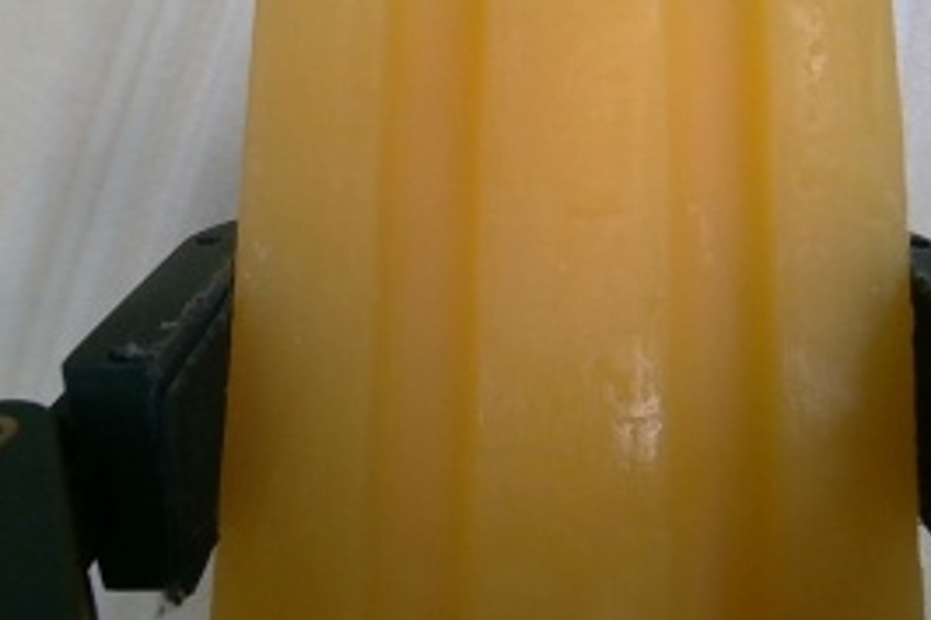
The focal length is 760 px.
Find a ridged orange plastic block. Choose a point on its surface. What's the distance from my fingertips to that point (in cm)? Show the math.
Where the fingertips would meet: pixel (548, 264), depth ≈ 11.4 cm
Ridged orange plastic block: pixel (572, 436), depth ≈ 7.2 cm
Forward = object depth − fingertip depth = 7.2 − 11.4 = -4.2 cm
Right of the fingertips ≈ -0.1 cm
Down from the fingertips ≈ 1.4 cm
Distance = √(forward² + right² + down²) = √((-4.2)² + (-0.1)² + 1.4²) = 4.4 cm
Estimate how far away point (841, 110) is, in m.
0.08
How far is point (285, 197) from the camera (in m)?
0.08
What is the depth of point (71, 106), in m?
0.14
